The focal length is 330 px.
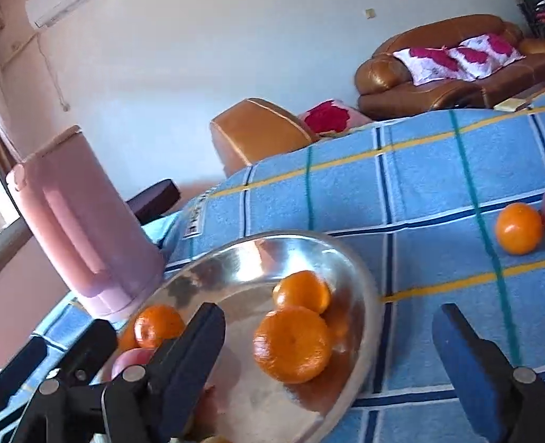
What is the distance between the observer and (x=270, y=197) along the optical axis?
1.159ft

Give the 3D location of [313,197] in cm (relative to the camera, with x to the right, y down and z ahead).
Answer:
(4.1, -2.4, 32.5)

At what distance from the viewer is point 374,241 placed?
0.26 meters

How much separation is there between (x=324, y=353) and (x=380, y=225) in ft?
0.47

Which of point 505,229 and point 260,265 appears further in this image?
point 260,265

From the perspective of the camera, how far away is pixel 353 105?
8.283 ft

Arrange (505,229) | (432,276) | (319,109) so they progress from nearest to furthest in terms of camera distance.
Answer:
(505,229) → (432,276) → (319,109)

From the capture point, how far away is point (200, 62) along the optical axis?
85.55 inches

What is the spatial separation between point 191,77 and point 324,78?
3.426 feet

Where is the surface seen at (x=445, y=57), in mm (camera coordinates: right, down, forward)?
(1213, -1209, 1900)

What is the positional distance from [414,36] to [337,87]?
32.15 inches

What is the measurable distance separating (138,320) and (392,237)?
0.761 feet

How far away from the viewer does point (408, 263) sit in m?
0.23

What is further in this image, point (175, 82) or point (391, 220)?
point (175, 82)

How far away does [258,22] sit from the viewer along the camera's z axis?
84.92 inches

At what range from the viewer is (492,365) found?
65 millimetres

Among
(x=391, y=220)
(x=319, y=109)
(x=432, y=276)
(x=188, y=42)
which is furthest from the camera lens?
(x=188, y=42)

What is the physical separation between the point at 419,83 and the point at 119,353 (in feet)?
7.43

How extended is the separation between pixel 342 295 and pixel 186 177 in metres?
2.35

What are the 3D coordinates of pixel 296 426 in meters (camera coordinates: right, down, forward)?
(0.009, 0.119, 0.162)

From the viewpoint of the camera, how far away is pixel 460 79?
183.3 centimetres

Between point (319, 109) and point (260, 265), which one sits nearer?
point (260, 265)

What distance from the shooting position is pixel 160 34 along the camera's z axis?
2024 millimetres
